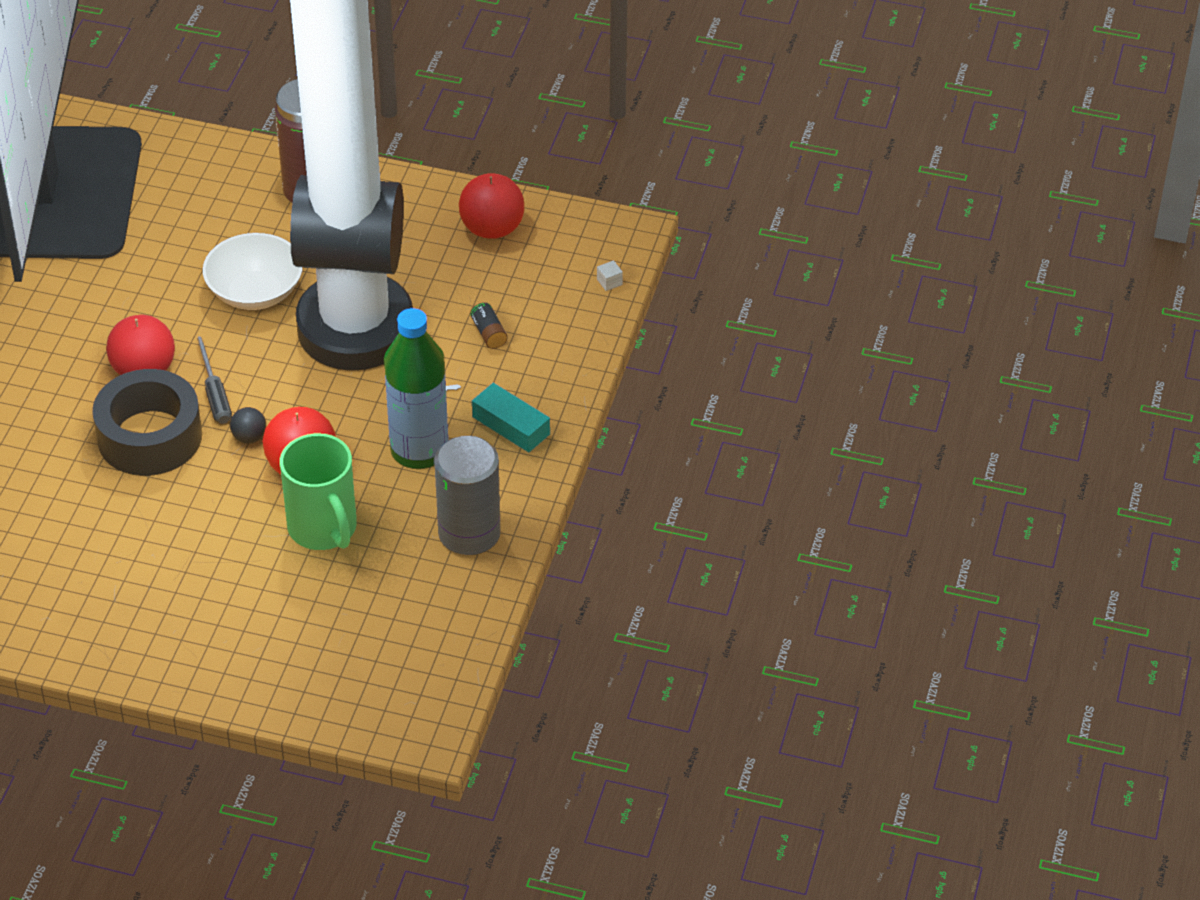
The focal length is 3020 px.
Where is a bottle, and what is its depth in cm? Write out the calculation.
Pixel: (415, 393)
Endpoints: (386, 390), (445, 387)
Size in pixels = √((445 − 386)² + (390 − 387)²) = 59 px
Physical size ≈ 6.2 cm
Distance from the camera = focal length × physical size / size in pixels = 3020 × 6.2 / 59 = 317.4 cm
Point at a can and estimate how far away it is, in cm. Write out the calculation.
Pixel: (467, 495)
Endpoints: (436, 496), (499, 494)
Size in pixels = √((499 − 436)² + (496 − 494)²) = 63 px
Physical size ≈ 6.5 cm
Distance from the camera = focal length × physical size / size in pixels = 3020 × 6.5 / 63 = 311.6 cm
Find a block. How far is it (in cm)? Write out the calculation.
Pixel: (511, 417)
Endpoints: (477, 396), (545, 438)
Size in pixels = √((545 − 477)² + (438 − 396)²) = 80 px
Physical size ≈ 8.9 cm
Distance from the camera = focal length × physical size / size in pixels = 3020 × 8.9 / 80 = 336.0 cm
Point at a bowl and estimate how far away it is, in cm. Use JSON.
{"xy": [251, 271], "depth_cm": 345.4}
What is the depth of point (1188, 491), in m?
4.47
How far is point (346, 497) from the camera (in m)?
3.14
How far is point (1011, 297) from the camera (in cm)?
474.5
